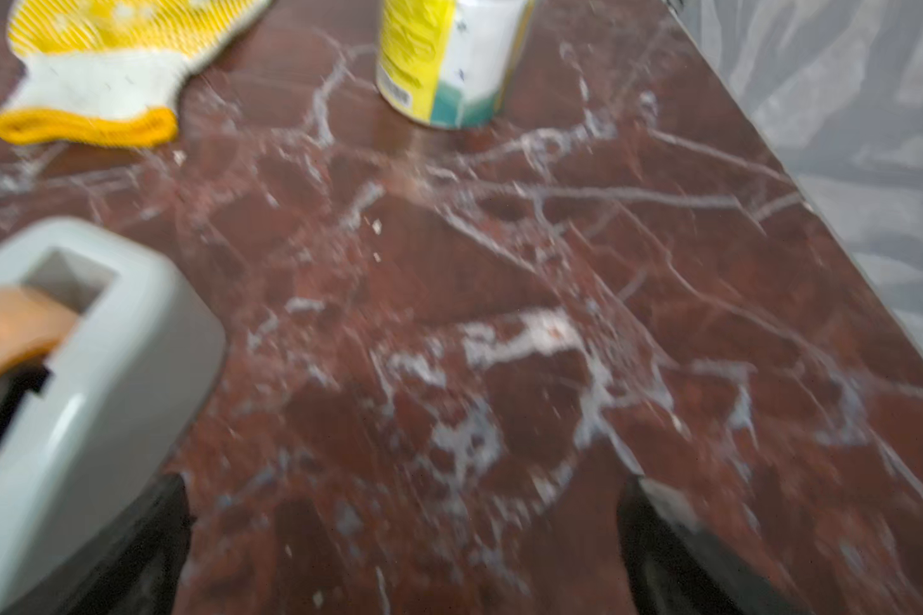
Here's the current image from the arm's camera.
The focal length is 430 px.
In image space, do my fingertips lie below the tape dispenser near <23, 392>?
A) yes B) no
A) yes
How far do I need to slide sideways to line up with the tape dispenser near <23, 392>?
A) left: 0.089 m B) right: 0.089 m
A) left: 0.089 m
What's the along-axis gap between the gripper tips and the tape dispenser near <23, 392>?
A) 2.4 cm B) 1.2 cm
B) 1.2 cm
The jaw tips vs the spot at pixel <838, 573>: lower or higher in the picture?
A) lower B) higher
B) higher
